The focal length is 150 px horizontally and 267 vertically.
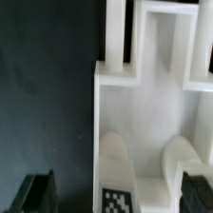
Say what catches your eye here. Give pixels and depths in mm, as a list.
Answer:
- slab tag (117,201): 100 mm
- white chair slab (152,105): 145 mm

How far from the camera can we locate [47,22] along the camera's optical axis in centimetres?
13.1

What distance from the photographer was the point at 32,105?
14.7cm

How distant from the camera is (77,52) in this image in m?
0.137

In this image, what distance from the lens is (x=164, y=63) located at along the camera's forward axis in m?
0.137

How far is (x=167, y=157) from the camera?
148 mm

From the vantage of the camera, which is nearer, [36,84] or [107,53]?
[107,53]

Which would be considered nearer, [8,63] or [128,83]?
[128,83]

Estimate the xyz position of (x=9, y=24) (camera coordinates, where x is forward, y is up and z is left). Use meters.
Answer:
(0.131, 0.039, 0.086)

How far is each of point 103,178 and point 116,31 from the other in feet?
0.208

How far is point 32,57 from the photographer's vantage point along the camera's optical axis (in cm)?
13.7

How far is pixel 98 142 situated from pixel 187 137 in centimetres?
9.3

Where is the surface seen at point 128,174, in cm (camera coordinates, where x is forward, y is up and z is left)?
(11.7, -3.1, -1.6)

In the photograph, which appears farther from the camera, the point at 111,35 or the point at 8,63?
the point at 8,63

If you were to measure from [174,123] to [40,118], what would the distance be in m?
0.133

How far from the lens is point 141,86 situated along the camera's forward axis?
0.463 feet

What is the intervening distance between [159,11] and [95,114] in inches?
2.44

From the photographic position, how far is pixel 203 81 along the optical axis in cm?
11.7
